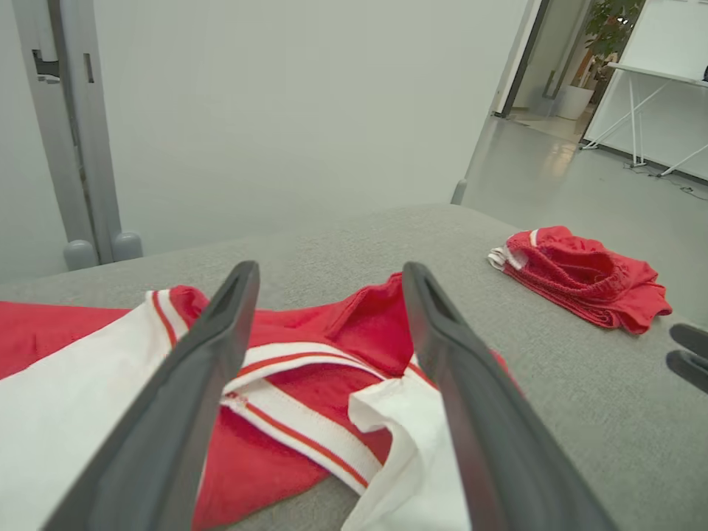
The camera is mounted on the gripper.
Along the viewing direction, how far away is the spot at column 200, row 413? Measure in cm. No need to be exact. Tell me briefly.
The depth of the spot at column 200, row 413 is 7 centimetres.
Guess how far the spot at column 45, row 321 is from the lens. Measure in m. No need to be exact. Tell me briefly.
The z-distance from the camera to the spot at column 45, row 321 is 0.21 metres.
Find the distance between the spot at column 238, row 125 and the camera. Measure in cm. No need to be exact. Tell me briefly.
Looking through the camera, the spot at column 238, row 125 is about 57 centimetres away.
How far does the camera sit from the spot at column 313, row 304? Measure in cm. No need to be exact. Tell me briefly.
In this image, the depth of the spot at column 313, row 304 is roughly 29 centimetres.
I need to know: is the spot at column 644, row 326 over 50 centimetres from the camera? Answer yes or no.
no
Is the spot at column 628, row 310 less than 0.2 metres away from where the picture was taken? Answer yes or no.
no
